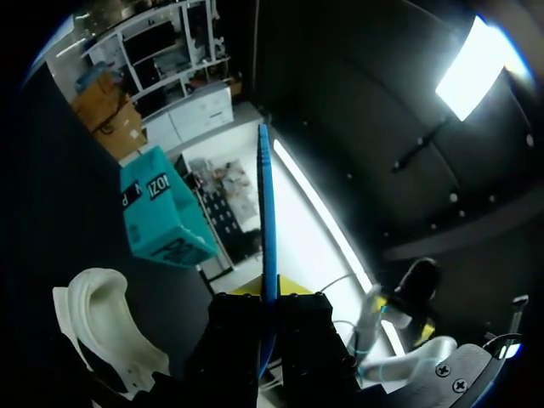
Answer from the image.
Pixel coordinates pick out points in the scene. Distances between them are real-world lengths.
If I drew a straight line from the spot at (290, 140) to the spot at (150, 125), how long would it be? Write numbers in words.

two hundred seventy-two centimetres

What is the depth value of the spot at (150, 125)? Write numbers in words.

two hundred fourteen centimetres

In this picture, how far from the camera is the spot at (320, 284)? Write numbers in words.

two hundred ninety-five centimetres

